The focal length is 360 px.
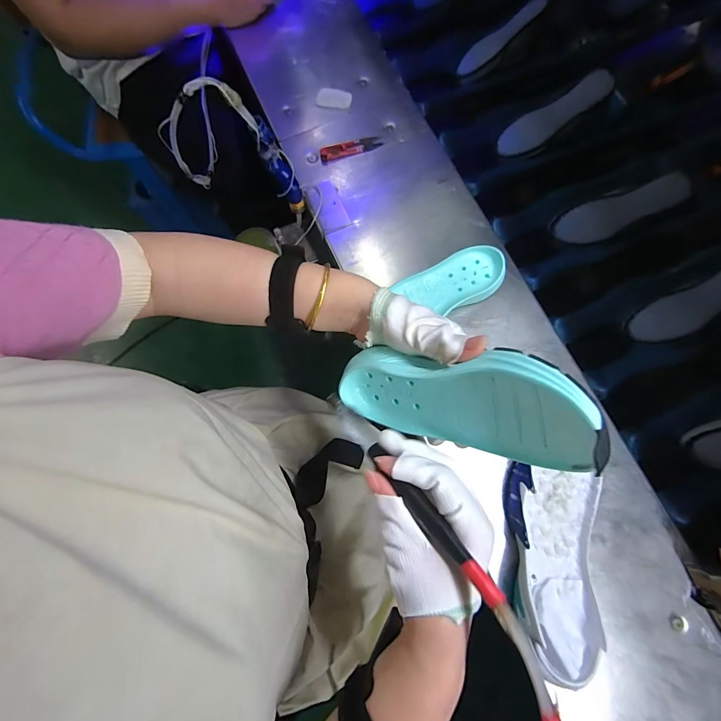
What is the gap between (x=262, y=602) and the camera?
0.753ft

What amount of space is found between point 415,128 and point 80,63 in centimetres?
65.6

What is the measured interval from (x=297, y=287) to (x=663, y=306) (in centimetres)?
55.3

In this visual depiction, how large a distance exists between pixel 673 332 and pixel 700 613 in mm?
353

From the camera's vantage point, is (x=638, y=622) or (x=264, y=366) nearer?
(x=638, y=622)

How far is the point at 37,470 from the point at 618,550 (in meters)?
0.55

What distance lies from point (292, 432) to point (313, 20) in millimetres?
716

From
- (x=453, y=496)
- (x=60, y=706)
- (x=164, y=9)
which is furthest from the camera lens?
(x=164, y=9)

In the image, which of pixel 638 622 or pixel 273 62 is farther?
pixel 273 62

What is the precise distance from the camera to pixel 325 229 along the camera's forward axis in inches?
20.94

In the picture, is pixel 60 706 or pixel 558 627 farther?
pixel 558 627

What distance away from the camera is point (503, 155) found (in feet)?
2.02

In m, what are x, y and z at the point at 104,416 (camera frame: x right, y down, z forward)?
(-0.138, 0.030, 0.191)

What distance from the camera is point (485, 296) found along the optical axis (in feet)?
1.58

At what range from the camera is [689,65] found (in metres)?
0.60

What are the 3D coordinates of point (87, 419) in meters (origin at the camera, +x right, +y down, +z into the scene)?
(-0.142, 0.031, 0.185)

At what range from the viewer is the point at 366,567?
0.37m

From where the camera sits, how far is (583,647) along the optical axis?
0.36m

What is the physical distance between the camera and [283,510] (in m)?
0.29

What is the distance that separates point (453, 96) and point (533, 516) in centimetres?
72.6

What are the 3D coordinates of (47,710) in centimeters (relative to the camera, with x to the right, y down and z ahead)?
(-11.3, 12.7, 12.9)

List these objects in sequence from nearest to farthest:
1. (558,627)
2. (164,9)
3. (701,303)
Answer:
(558,627) < (701,303) < (164,9)

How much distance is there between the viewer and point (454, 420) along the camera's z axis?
281 mm
